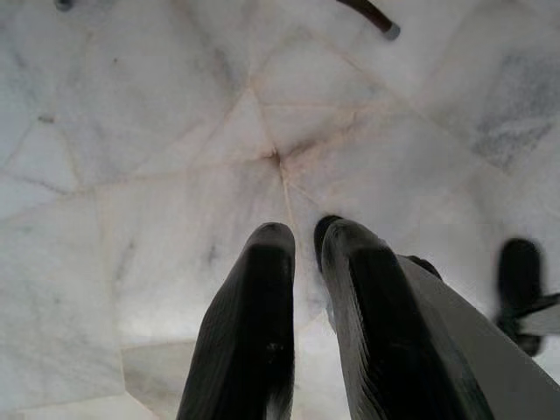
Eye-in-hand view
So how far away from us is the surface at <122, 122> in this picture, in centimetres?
Estimated at 69 centimetres.

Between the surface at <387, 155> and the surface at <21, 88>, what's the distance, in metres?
~0.73 metres

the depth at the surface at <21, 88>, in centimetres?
71 centimetres or so.

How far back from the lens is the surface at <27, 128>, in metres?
Approximately 0.71 metres.

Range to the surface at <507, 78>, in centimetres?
It's roughly 63 centimetres from the lens.

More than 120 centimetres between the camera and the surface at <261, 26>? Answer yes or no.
no

